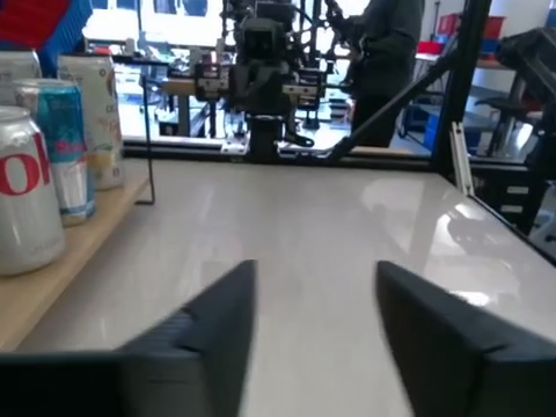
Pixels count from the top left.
Input: Depth of point 549,239 from the viewer?
(A) 525.4 cm
(B) 263.1 cm
Output: (B)
Input: What's the distance to point 510,260 from the camera position?
(A) 28.6 cm
(B) 47.4 cm
(C) 17.3 cm
Output: (B)
Input: Looking at this photo, what's the depth of point 31,244?
(A) 63.2 cm
(B) 19.8 cm
(C) 29.2 cm
(D) 43.0 cm
Output: (C)
Input: Work out how far point 311,203 is from point 166,327.
(A) 24.3 cm
(B) 53.2 cm
Output: (B)
Input: between point 103,169 and point 311,203 which is further from camera
(A) point 311,203
(B) point 103,169
Output: (A)
